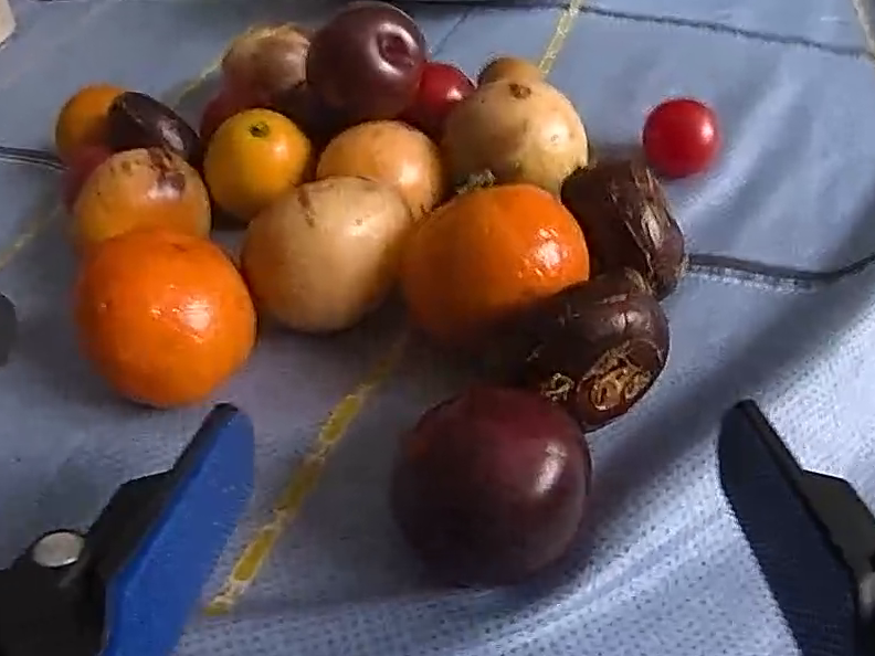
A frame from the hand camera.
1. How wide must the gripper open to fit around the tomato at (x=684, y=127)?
2.6cm
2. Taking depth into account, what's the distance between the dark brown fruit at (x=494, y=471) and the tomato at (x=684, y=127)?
14.3cm
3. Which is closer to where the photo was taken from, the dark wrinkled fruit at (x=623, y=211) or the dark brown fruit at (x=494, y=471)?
the dark brown fruit
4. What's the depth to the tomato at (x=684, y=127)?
21.8cm
